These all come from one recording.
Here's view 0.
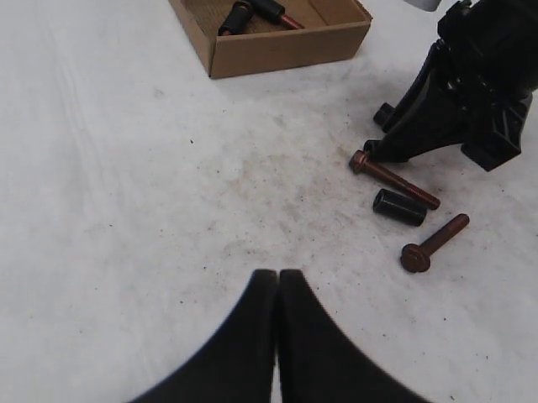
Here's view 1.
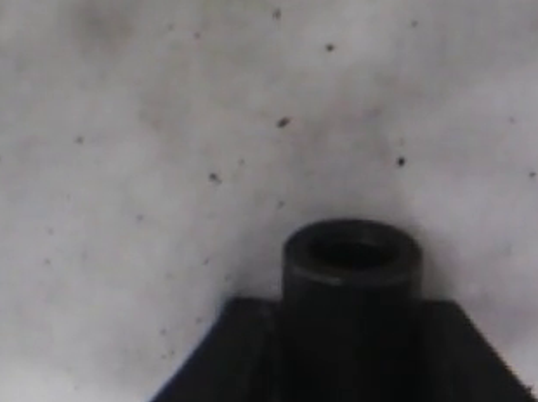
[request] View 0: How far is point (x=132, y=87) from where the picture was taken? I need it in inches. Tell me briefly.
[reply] Along the camera's viewing axis, point (x=132, y=87) is 12.9 inches out.
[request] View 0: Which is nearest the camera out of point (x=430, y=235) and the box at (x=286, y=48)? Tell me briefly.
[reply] Looking at point (x=430, y=235) and the box at (x=286, y=48), what sits nearer the lens is point (x=430, y=235).
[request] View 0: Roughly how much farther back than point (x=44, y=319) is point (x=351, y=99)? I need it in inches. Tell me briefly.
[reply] Point (x=351, y=99) sits deeper in the scene than point (x=44, y=319), by 6.2 inches.
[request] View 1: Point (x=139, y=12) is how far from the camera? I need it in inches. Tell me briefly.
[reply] Looking through the camera, point (x=139, y=12) is about 4.0 inches away.
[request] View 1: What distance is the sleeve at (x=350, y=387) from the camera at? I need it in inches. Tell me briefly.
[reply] The estimated depth of the sleeve at (x=350, y=387) from the camera is 4.2 inches.
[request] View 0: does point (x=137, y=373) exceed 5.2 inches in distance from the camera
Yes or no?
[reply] yes
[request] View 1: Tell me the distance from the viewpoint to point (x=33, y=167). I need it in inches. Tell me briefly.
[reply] Point (x=33, y=167) has a depth from the camera of 4.2 inches.
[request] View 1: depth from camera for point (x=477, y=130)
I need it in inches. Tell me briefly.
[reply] Point (x=477, y=130) lies at roughly 4.3 inches from the camera.
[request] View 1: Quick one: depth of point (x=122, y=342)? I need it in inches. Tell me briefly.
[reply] The depth of point (x=122, y=342) is 4.7 inches.
